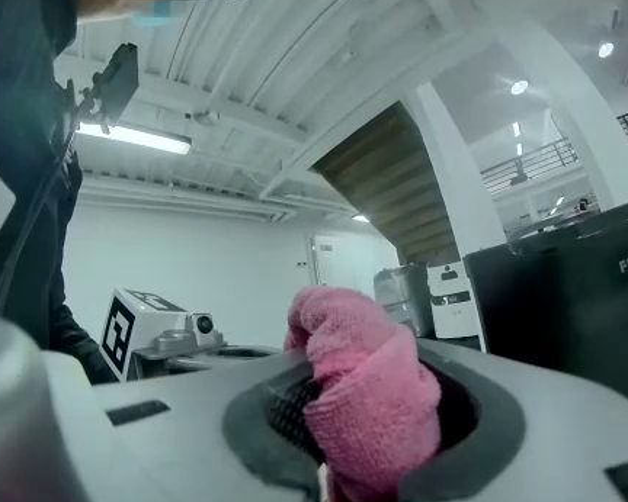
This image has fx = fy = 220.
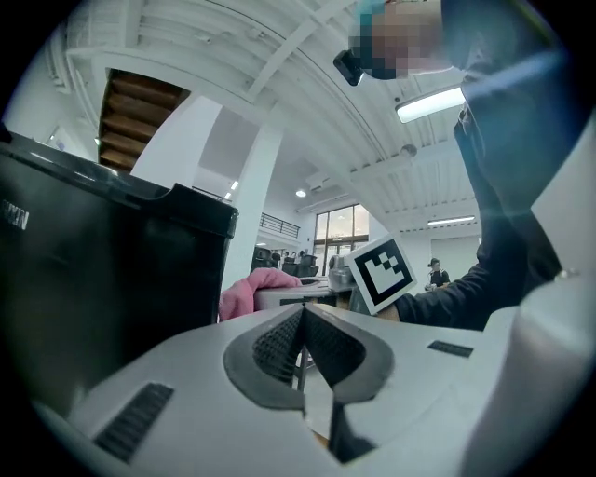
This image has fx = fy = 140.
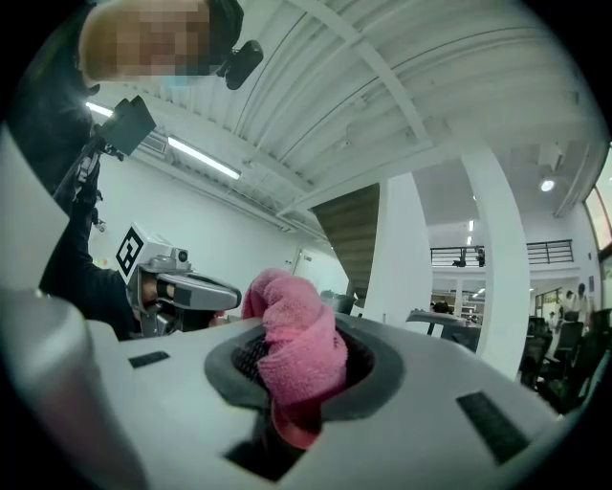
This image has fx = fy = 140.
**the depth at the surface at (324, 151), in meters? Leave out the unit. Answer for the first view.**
2.23

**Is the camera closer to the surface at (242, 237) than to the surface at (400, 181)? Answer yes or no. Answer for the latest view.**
no

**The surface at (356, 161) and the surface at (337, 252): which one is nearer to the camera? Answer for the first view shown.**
surface at (356, 161)

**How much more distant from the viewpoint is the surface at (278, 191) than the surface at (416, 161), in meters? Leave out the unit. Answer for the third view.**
1.66

